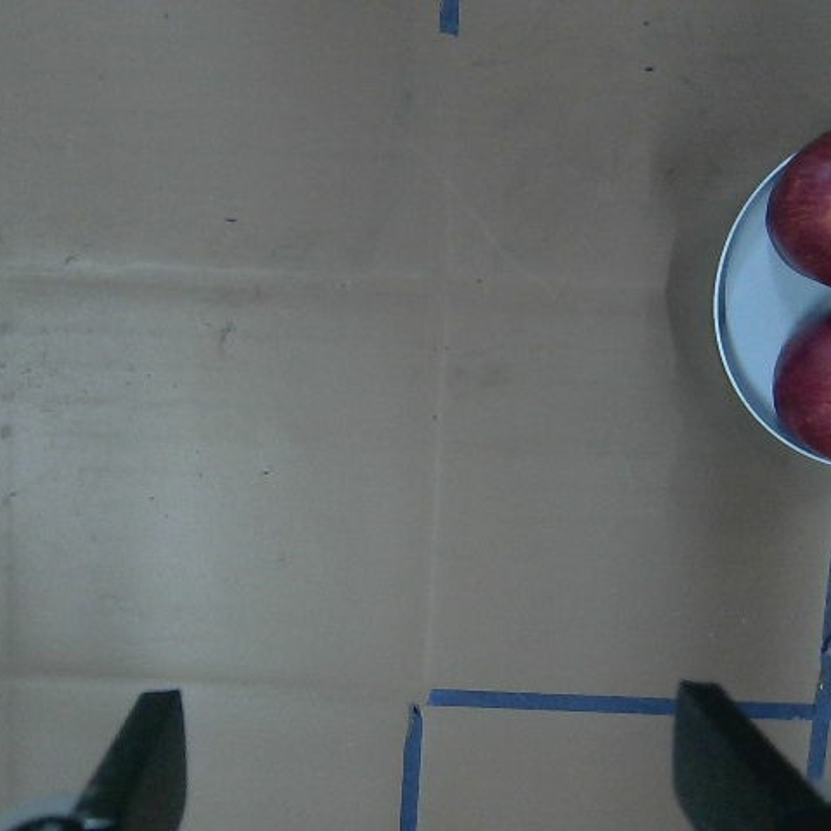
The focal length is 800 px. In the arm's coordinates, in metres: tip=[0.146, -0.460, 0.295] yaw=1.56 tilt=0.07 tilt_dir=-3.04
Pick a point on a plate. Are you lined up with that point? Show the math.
Plate: at (764, 298)
Where the gripper would land: (395, 499)
Gap right in the picture ≈ 0.202 m
Gap up in the picture ≈ 0.108 m
Picture right, in the arm's axes = (cos(yaw), sin(yaw)) = (cos(1.56), sin(1.56)) = (0.011, 1.000)
Picture up, in the arm's axes = (-sin(yaw), cos(yaw)) = (-1.000, 0.011)
Move = gap right * picture right + gap up * picture up = 0.202 * (0.011, 1.000) + 0.108 * (-1.000, 0.011) = (-0.106, 0.203) m
Goal = tip + move = (0.146, -0.460) + (-0.106, 0.203) = (0.040, -0.257) m
Distance to move = sqrt((-0.106)^2 + 0.203^2) = 0.229 m
Lined up (within 0.02 m)? 0.229 >= 0.02, so no
